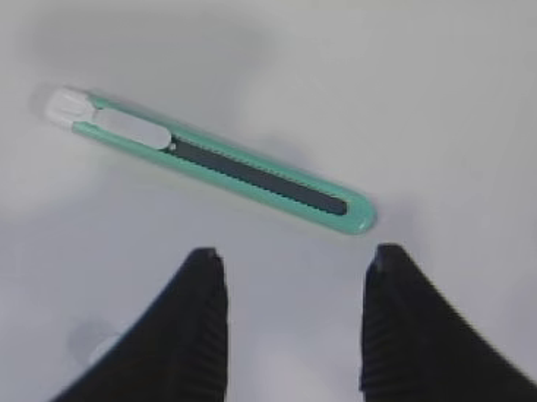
Do you know how far the fingertips are from the green knife at (211, 161) (centimeters)? Answer: roughly 15.1 centimetres
